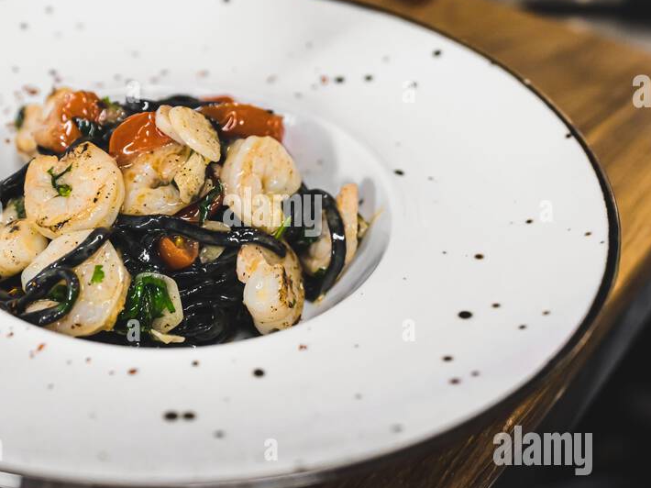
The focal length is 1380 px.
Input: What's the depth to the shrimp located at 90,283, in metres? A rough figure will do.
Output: ~0.44 m
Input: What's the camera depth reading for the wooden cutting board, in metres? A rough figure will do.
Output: ~0.41 m
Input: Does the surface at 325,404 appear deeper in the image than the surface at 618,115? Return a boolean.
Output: false
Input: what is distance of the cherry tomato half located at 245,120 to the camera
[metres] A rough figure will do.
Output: ~0.49 m
